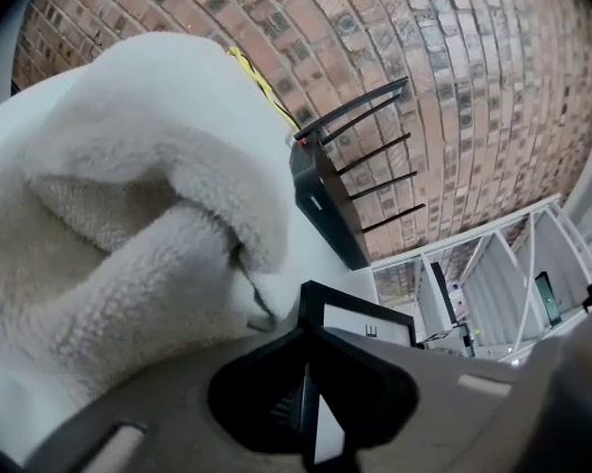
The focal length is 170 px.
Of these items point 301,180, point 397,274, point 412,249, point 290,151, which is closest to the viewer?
point 301,180

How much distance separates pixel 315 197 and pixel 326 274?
0.104m

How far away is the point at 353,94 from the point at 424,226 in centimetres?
61.4

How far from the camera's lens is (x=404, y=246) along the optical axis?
74.6 cm

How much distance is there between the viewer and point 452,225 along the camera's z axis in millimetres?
606

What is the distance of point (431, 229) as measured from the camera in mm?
642

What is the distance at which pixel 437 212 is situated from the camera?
55.8cm

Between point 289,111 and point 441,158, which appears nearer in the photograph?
point 289,111

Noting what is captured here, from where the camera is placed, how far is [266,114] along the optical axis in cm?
23.9

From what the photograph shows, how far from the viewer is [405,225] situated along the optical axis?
63.2 cm

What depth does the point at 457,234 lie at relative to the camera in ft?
2.124

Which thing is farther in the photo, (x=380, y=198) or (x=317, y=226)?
(x=380, y=198)

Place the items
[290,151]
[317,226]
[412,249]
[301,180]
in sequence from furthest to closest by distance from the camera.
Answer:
[412,249]
[290,151]
[317,226]
[301,180]

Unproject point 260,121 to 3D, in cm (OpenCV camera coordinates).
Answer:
(-5.1, -16.1, 21.1)

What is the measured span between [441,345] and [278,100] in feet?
1.928

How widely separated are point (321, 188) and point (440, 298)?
754 millimetres

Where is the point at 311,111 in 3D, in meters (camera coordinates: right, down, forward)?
(0.032, -0.302, 0.355)

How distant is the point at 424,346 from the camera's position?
8.14 inches

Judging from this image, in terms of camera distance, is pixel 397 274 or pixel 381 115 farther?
pixel 397 274

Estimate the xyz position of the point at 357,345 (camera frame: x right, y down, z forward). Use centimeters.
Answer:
(3.0, 5.4, 7.0)

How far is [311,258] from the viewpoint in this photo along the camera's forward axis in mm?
199

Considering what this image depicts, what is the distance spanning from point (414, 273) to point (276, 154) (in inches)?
45.60
